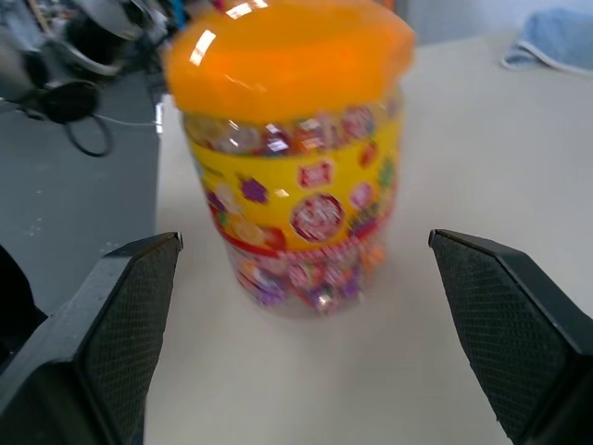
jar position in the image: (x=296, y=185)
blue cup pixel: not in view
